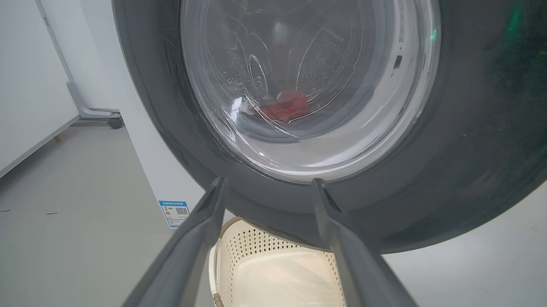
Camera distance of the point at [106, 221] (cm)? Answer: 58.4 centimeters
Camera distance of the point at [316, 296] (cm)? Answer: 45.8 centimeters
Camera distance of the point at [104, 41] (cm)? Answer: 28.1 centimeters
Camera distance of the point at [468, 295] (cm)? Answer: 47.4 centimeters
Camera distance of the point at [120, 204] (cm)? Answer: 63.4 centimeters
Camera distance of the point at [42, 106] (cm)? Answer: 77.5 centimeters
